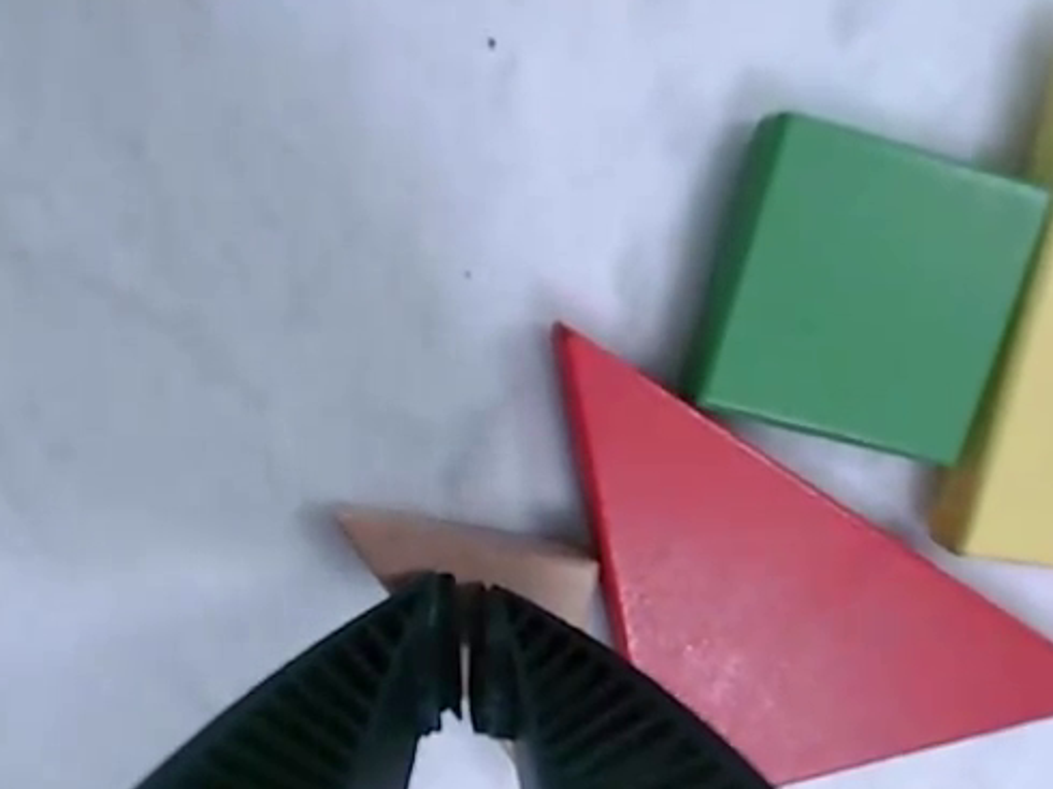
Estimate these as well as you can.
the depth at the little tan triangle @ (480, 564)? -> 12.4 centimetres
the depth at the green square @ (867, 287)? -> 11.4 centimetres
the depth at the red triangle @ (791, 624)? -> 12.7 centimetres
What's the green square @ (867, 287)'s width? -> 3.6 centimetres
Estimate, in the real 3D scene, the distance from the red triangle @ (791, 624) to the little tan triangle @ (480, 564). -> 4.1 centimetres
